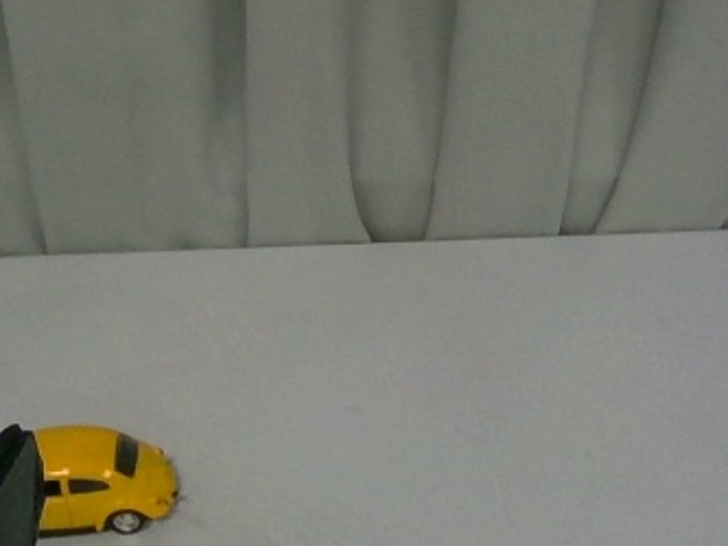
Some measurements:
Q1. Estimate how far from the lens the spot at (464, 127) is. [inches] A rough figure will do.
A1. 22 inches

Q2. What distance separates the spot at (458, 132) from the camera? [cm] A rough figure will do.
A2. 57 centimeters

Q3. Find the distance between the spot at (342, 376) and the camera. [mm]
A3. 523 millimeters

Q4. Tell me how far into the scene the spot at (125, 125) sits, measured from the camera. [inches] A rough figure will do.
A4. 22 inches

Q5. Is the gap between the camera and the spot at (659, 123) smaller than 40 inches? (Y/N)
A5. Y

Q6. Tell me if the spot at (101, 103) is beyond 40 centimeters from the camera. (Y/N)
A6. Y

